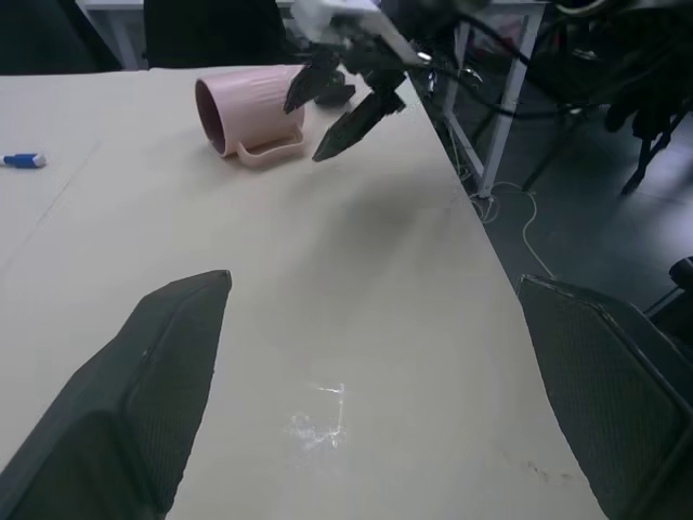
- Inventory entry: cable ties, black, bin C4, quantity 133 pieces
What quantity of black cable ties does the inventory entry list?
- The entry lists 133 pieces of black cable ties.
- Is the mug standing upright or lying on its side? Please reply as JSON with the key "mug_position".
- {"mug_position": "lying on its side"}
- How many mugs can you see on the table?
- There is one mug on the table.
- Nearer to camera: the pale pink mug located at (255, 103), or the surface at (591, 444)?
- The surface at (591, 444).
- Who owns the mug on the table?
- Can't tell from the photo.
